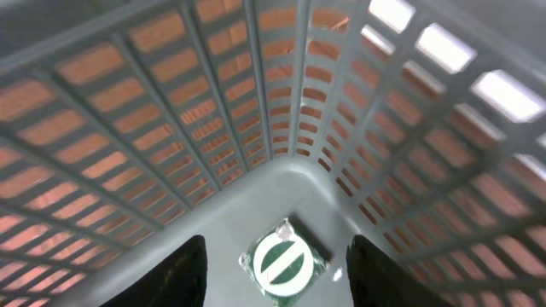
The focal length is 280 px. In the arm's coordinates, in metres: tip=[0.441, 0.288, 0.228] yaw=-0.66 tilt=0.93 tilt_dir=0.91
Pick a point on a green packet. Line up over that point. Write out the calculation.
Green packet: at (283, 263)
Spot straight below the gripper: (273, 279)
Gap right in the image ≈ 0.010 m
Gap up in the image ≈ 0.014 m
Image right, in the arm's axes = (cos(yaw), sin(yaw)) = (cos(-0.66), sin(-0.66)) = (0.790, -0.613)
Image up, in the arm's axes = (-sin(yaw), cos(yaw)) = (0.613, 0.790)
Move = gap right × image right + gap up × image up = 0.010 × (0.790, -0.613) + 0.014 × (0.613, 0.790) = (0.016, 0.005) m
Target = tip + move = (0.441, 0.288) + (0.016, 0.005) = (0.457, 0.293) m
Length of the move = √(0.016² + 0.005²) = 0.017 m
Lined up before the move (within 0.02 m)? 0.017 < 0.02, so yes
